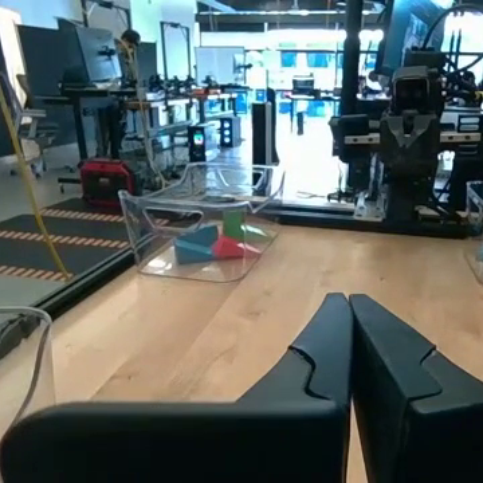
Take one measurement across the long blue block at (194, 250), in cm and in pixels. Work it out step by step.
True span ≈ 5.0 cm
Endpoints: (175, 250), (211, 250)
Apparent span = 211 − 175 = 36 px
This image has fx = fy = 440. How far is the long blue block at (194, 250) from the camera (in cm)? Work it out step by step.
Depth = focal length × true span / apparent span = 440 × 5.0 / 36 = 61.1 cm
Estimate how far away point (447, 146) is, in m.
0.567
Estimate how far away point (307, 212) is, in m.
0.814
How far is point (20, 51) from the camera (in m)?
4.221
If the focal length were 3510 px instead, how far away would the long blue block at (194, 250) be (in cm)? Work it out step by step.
Depth = focal length × true span / apparent span = 3510 × 5.0 / 36 = 487.5 cm
